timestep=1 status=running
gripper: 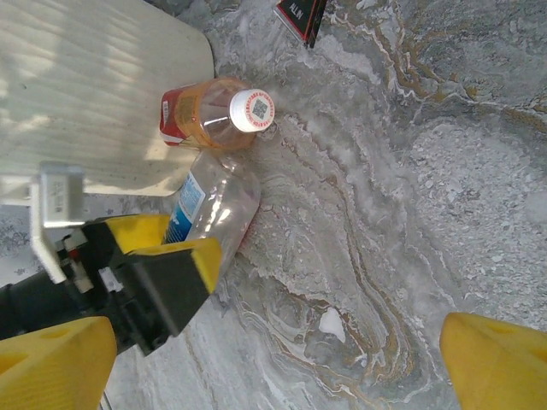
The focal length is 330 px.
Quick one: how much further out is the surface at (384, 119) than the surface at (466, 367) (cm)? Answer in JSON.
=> {"estimate_cm": 11}
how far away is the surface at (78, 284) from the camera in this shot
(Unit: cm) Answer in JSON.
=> {"estimate_cm": 21}
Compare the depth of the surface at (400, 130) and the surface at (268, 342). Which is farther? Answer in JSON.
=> {"estimate": "surface at (268, 342)"}
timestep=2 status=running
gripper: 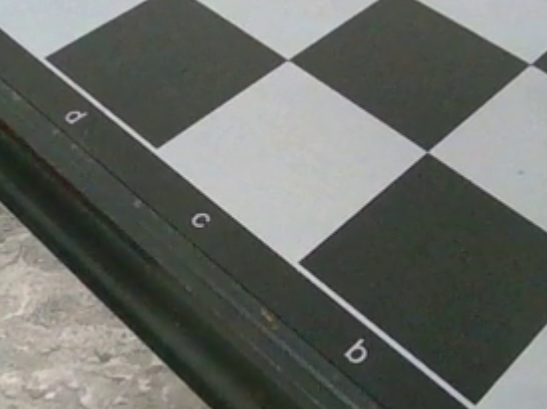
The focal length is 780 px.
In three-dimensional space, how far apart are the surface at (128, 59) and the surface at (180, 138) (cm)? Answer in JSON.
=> {"estimate_cm": 3}
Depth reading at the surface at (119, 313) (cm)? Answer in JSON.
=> {"estimate_cm": 18}
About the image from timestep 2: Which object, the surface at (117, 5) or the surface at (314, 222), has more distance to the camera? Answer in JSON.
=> {"estimate": "surface at (117, 5)"}
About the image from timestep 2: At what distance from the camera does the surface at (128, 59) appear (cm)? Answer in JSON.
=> {"estimate_cm": 18}
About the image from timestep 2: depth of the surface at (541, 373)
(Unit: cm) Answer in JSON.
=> {"estimate_cm": 13}
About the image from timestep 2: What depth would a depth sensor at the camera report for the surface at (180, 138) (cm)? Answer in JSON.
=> {"estimate_cm": 16}
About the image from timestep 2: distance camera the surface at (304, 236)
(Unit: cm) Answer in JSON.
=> {"estimate_cm": 15}
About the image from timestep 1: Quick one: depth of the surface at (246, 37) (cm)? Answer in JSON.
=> {"estimate_cm": 32}
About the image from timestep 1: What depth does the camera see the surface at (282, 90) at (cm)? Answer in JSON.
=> {"estimate_cm": 27}
